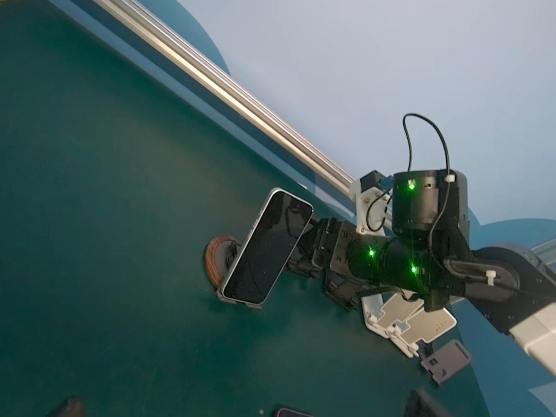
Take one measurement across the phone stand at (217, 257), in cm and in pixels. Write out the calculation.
True span ≈ 6.4 cm
Edge pixels: (208, 277), (228, 236)
Apparent span = √((228 - 208)² + (277 - 236)²) = 46 px
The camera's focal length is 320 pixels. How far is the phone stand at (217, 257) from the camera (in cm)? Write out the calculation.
Distance = focal length · true span / apparent span = 320 · 6.4 / 46 = 44.5 cm
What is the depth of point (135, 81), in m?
0.508
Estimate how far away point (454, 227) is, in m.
0.294
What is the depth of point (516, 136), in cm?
58.0
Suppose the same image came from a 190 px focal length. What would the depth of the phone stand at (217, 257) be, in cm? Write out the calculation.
Distance = focal length · true span / apparent span = 190 · 6.4 / 46 = 26.4 cm
